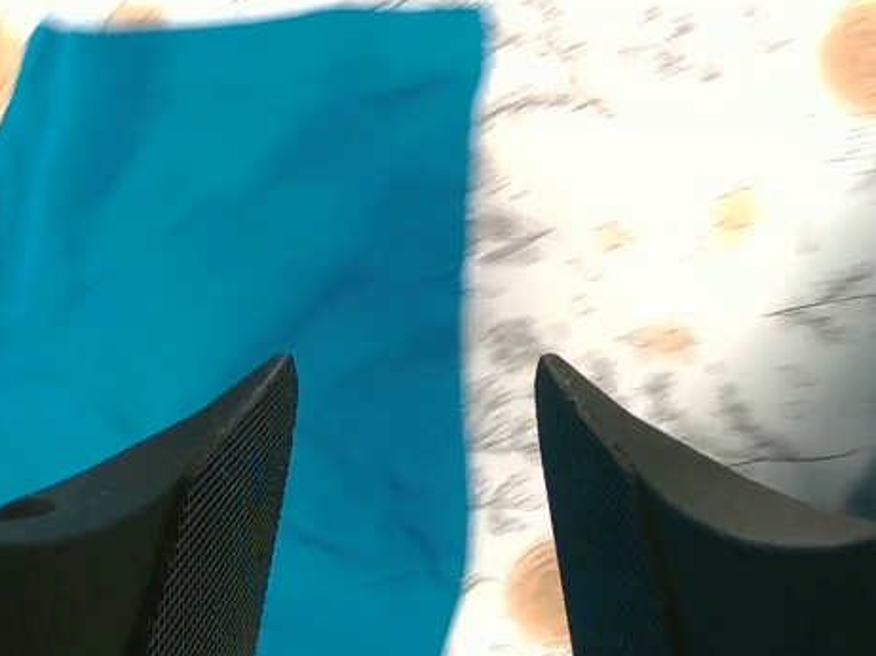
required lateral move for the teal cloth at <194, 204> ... left
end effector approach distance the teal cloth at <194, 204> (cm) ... 9.1
